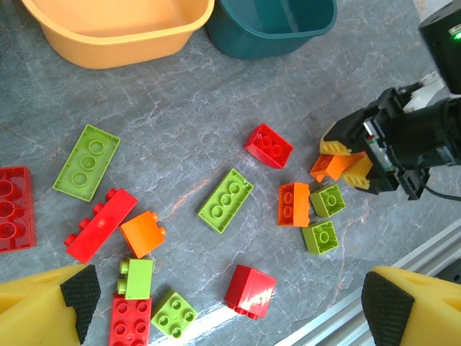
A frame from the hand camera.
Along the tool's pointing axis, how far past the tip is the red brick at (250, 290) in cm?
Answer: 12.4
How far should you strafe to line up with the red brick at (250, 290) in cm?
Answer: right 1.9
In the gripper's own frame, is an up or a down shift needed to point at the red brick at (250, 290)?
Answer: down
